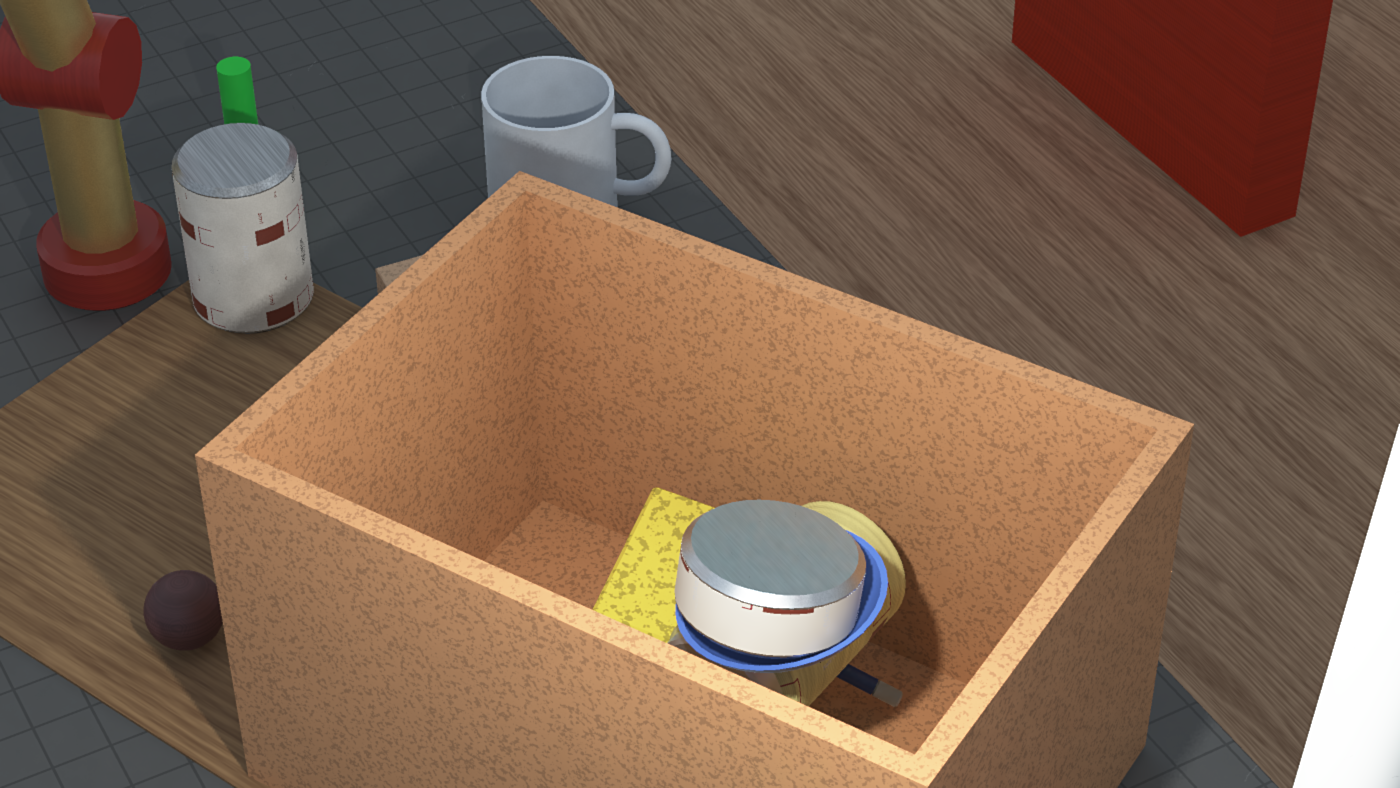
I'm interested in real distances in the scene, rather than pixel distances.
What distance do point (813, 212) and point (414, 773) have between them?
1.657m

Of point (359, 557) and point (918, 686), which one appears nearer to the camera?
point (359, 557)

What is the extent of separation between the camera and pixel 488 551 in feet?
4.936

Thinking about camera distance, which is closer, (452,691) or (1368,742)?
(1368,742)

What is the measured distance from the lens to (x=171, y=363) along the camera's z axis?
1.638 meters

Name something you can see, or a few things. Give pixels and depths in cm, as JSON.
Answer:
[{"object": "mug", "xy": [565, 148], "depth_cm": 168.2}]

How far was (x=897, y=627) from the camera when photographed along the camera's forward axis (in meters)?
1.436

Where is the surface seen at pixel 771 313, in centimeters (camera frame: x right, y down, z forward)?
(3.6, -4.0, 135.2)

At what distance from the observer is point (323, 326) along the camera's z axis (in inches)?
65.54

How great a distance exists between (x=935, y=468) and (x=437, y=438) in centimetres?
26.0

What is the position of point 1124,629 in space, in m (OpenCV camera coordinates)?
(0.200, 0.111, 1.280)

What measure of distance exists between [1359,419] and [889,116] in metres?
0.670

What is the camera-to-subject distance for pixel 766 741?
113.3cm

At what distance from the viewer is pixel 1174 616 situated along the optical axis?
2.433 meters

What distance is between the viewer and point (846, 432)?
137.2cm

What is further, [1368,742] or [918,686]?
[918,686]

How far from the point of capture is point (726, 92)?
3.065m

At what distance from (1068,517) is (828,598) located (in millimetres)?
166
